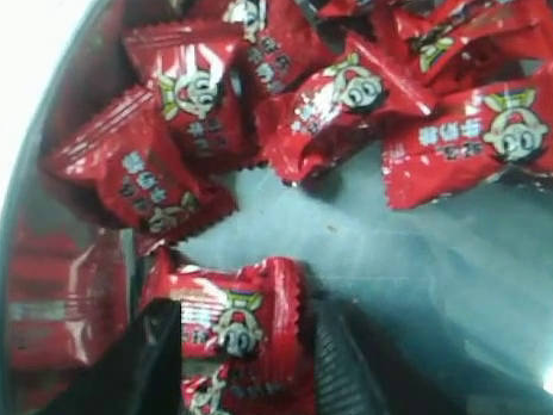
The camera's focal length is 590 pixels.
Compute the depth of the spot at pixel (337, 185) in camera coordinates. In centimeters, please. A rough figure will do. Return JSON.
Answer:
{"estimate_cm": 15}
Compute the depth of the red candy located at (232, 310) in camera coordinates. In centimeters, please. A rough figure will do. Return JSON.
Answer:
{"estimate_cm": 14}
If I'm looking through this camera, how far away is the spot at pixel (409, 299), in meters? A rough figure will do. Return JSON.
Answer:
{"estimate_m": 0.15}
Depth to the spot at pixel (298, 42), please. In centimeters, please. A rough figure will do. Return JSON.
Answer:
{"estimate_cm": 14}
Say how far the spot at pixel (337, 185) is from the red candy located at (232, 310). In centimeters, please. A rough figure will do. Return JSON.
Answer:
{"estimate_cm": 4}
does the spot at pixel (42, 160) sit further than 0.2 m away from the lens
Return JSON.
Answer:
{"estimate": false}
